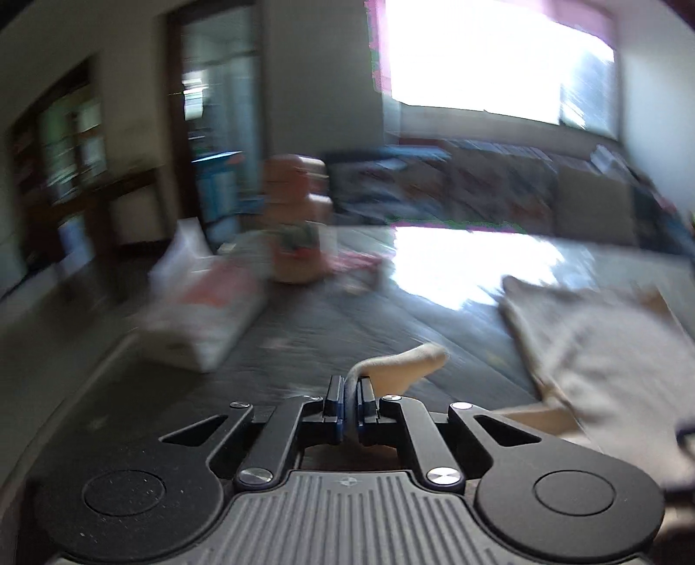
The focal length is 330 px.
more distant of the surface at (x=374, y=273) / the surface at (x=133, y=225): the surface at (x=133, y=225)
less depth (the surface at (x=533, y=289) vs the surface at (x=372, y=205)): the surface at (x=533, y=289)
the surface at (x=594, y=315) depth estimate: 0.310 meters
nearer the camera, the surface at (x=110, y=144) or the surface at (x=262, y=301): the surface at (x=262, y=301)
